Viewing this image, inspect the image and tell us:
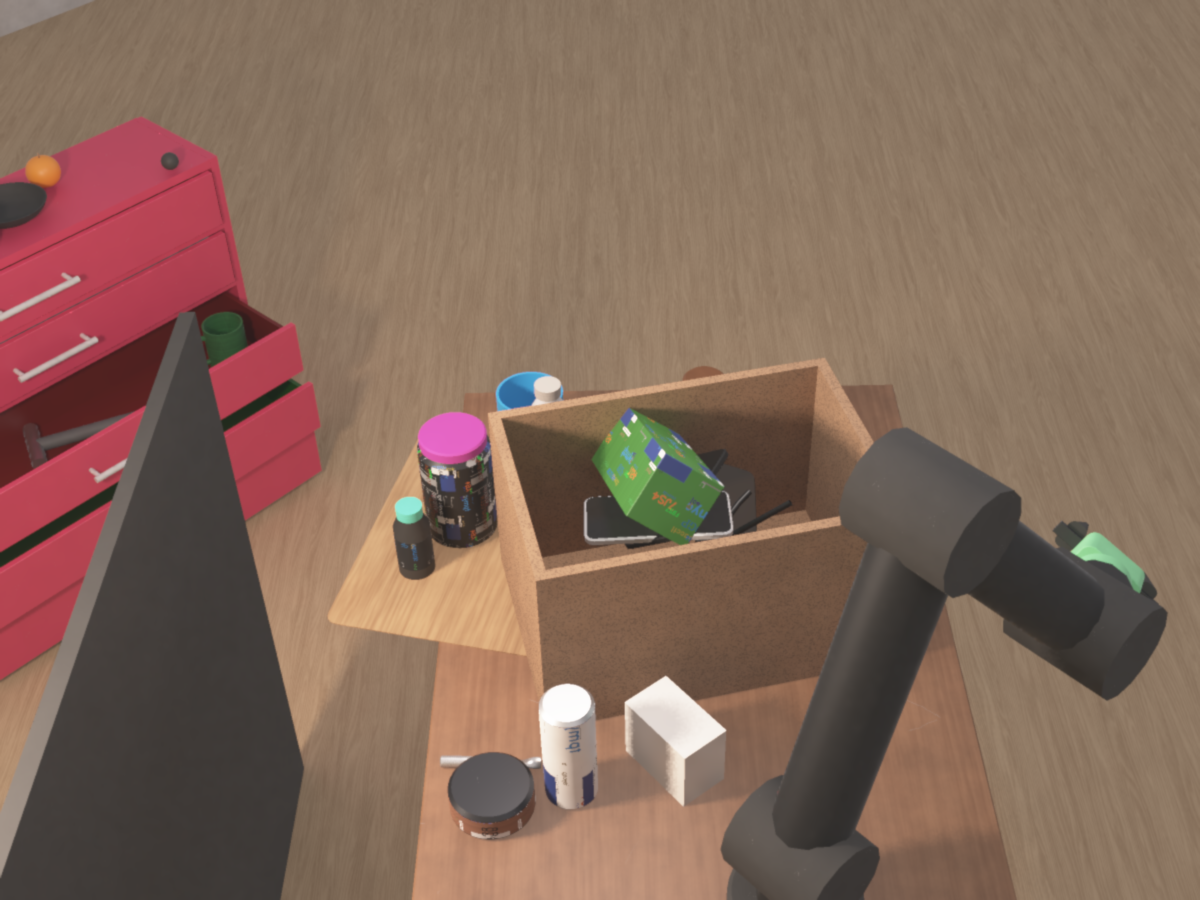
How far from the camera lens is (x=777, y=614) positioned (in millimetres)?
1549

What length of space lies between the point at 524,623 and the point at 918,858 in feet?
1.533

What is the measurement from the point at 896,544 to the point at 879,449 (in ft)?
0.246

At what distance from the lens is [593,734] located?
1451mm

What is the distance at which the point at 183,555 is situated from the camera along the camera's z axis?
6.145 ft

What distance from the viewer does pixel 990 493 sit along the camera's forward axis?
113.4cm

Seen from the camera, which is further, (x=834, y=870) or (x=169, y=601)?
(x=169, y=601)

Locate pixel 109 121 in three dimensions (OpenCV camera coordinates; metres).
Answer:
(-1.382, -0.926, 4.290)

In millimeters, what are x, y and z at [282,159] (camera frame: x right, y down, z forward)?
(-856, -783, 4104)

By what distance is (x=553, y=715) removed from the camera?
142.6 centimetres

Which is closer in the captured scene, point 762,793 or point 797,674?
point 762,793

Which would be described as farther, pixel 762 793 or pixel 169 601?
pixel 169 601

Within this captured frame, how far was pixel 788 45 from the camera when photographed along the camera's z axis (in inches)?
179.21

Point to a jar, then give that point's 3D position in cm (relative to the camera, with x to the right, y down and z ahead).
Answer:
(457, 479), at (-16.0, 3.3, 171.3)

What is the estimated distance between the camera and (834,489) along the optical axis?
1.698 meters

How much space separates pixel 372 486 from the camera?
308.6cm

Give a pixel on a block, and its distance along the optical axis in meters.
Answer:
(675, 740), 1.473 meters

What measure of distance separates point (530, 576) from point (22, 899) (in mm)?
540

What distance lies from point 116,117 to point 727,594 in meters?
3.350
